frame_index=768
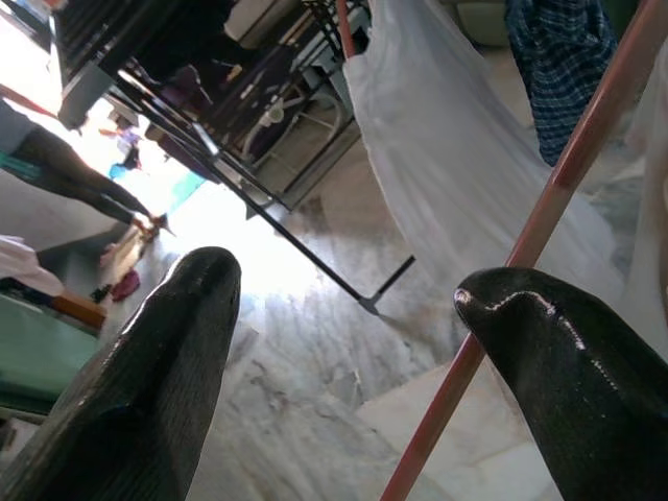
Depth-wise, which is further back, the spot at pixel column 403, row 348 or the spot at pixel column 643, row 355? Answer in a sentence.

Of the spot at pixel column 403, row 348 and the spot at pixel column 643, row 355, the one with the larger depth is the spot at pixel column 403, row 348.

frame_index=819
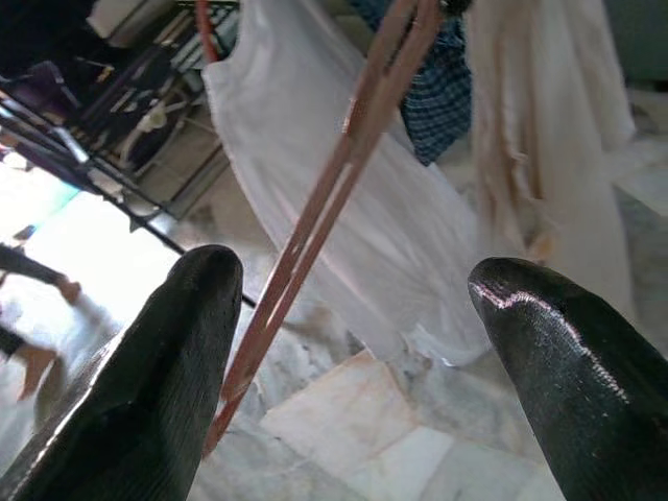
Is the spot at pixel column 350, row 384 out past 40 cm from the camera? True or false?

true

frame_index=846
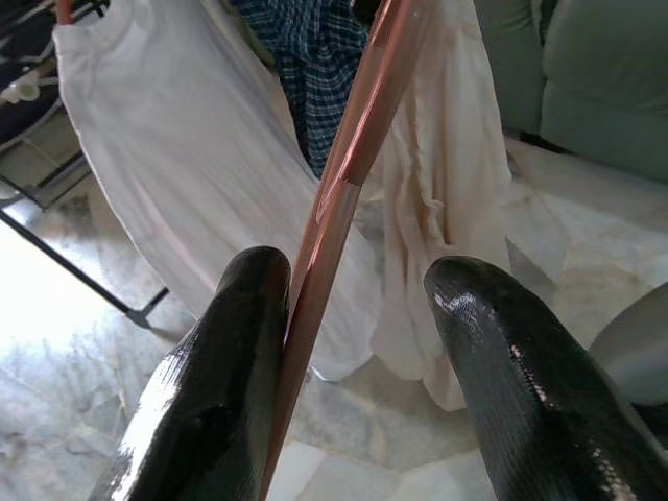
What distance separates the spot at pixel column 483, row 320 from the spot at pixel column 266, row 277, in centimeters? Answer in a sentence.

The distance of the spot at pixel column 483, row 320 from the spot at pixel column 266, row 277 is about 4.0 cm.

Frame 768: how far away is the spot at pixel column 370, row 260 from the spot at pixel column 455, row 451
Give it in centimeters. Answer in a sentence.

A string stretched from the spot at pixel column 455, row 451 to the spot at pixel column 370, row 260 would measure 57.1 cm.

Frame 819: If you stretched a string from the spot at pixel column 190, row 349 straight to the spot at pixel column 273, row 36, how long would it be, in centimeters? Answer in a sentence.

The Euclidean distance from the spot at pixel column 190, row 349 to the spot at pixel column 273, row 36 measures 42.2 cm.

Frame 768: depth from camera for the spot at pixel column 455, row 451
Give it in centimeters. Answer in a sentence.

The camera sees the spot at pixel column 455, row 451 at a depth of 84.0 cm.

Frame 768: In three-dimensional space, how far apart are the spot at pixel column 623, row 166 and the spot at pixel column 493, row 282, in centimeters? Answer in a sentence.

The spot at pixel column 623, row 166 and the spot at pixel column 493, row 282 are 108.5 cm apart.

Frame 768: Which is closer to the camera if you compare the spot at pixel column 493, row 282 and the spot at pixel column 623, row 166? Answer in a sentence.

Depth-wise, of the spot at pixel column 493, row 282 and the spot at pixel column 623, row 166, the nearer is the spot at pixel column 493, row 282.

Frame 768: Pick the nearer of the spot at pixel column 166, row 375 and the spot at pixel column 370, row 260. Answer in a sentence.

Of the spot at pixel column 166, row 375 and the spot at pixel column 370, row 260, the lower depth value goes to the spot at pixel column 166, row 375.

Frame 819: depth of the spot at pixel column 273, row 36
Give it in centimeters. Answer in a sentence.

The camera is separated from the spot at pixel column 273, row 36 by 42.0 cm.

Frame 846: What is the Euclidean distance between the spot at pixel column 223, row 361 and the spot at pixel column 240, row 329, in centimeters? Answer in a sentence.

The real-world distance between the spot at pixel column 223, row 361 and the spot at pixel column 240, row 329 is approximately 0.7 cm.

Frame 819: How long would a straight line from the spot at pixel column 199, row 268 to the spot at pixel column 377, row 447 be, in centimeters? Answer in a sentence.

The Euclidean distance from the spot at pixel column 199, row 268 to the spot at pixel column 377, row 447 measures 86.9 cm.

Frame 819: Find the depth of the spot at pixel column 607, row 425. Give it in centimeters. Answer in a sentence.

The spot at pixel column 607, row 425 has a depth from the camera of 6.0 cm.

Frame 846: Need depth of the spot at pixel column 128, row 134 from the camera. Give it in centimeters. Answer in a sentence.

Looking through the camera, the spot at pixel column 128, row 134 is about 34.6 cm away.

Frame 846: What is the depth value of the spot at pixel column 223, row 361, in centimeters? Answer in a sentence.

In camera coordinates, the spot at pixel column 223, row 361 has a depth of 6.1 cm.

